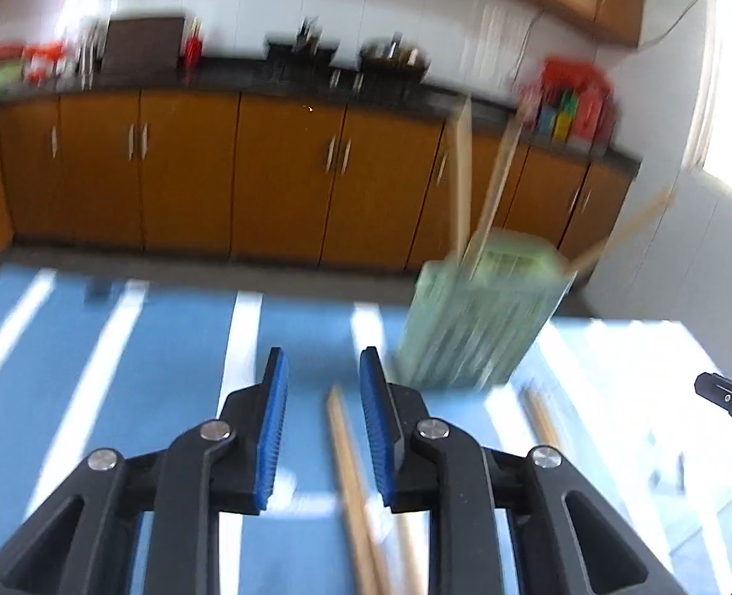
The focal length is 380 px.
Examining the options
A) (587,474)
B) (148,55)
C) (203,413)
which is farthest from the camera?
(148,55)

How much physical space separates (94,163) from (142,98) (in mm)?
349

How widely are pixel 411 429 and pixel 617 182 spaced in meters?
2.086

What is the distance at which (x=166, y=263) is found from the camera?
1.453m

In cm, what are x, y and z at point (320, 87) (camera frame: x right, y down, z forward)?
(-15.3, -77.3, 123.1)

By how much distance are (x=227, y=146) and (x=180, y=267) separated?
1.867ft

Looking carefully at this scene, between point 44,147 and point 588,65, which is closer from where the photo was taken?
point 44,147

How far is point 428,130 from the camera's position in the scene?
131.8 centimetres

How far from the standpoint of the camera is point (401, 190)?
4.778ft

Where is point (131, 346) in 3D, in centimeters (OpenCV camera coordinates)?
(-22.9, 5.3, 31.7)

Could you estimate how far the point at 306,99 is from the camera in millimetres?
1174

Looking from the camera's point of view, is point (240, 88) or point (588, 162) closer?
point (240, 88)

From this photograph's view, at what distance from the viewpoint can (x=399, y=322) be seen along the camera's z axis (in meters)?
0.448

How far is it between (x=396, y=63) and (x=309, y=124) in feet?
1.525

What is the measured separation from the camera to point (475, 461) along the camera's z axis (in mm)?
71

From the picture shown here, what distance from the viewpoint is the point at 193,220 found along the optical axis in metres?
1.378

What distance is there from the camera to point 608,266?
180.6 cm
